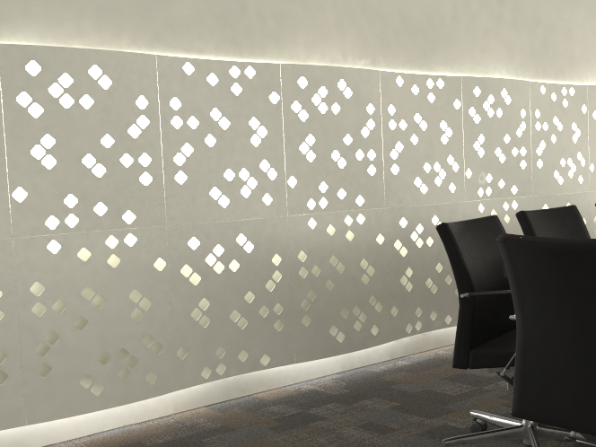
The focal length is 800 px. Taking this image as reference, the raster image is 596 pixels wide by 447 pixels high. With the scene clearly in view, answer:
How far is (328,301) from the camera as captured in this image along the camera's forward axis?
3595mm

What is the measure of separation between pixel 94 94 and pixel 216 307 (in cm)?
96

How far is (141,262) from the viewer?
302cm

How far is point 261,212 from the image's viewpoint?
3.34 metres

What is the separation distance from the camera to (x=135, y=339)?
2.99 metres

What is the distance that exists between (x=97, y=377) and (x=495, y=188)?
2470mm

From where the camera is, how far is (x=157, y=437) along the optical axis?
288 cm

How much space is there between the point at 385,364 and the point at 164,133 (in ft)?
5.21

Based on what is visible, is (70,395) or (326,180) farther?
(326,180)

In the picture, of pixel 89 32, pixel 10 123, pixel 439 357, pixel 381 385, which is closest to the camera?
pixel 10 123

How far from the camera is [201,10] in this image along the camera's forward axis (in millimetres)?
3238

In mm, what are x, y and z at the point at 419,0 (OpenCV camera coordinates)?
(612, -1122, 4045)

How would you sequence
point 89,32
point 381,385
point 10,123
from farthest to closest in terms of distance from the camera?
point 381,385 → point 89,32 → point 10,123

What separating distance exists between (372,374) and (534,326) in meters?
1.86

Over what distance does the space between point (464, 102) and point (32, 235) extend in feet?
7.81

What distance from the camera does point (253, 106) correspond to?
334 centimetres

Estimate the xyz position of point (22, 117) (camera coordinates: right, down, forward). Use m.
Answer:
(-0.94, -0.36, 2.72)

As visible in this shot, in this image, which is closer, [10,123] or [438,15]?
[10,123]

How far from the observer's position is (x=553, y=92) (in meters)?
4.71

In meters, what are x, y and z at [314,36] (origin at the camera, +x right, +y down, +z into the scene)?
(0.07, -0.84, 3.61)

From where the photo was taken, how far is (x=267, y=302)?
11.1ft

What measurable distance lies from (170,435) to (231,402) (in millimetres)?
447

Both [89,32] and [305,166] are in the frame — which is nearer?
[89,32]
